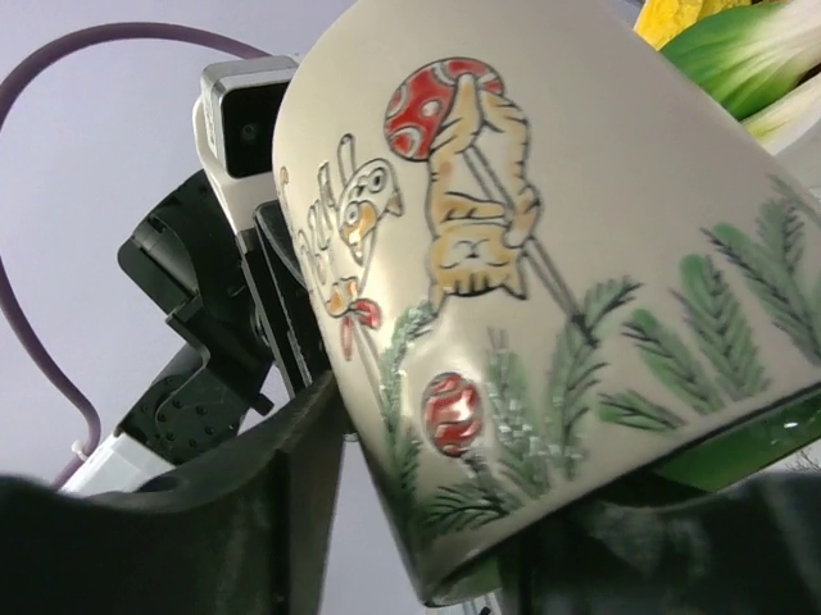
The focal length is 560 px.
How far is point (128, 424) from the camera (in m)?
0.319
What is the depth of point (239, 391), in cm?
30.7
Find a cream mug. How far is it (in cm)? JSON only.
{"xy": [607, 313], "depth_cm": 8.3}
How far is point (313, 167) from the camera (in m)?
0.121
